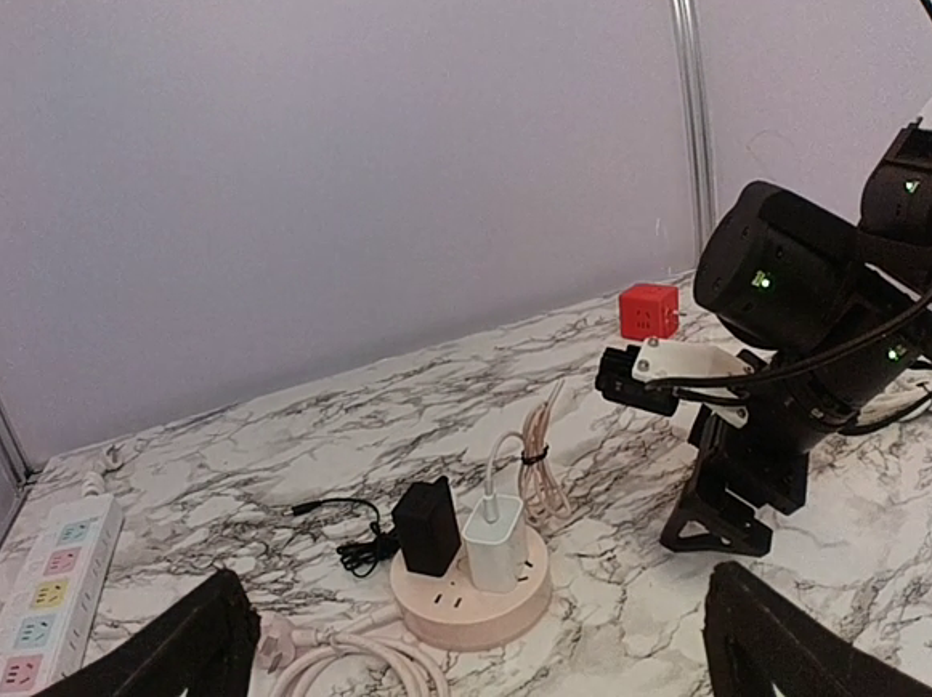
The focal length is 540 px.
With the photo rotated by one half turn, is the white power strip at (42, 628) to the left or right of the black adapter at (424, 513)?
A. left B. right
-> B.
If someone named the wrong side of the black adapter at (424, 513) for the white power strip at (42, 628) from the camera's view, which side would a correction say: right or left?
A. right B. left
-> B.
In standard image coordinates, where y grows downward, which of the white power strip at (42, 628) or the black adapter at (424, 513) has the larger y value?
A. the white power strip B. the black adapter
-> A.
